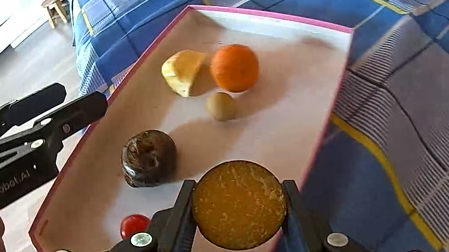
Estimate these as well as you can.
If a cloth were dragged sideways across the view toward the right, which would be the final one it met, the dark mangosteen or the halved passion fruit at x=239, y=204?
the halved passion fruit
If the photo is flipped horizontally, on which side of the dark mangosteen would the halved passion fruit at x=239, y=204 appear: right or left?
left
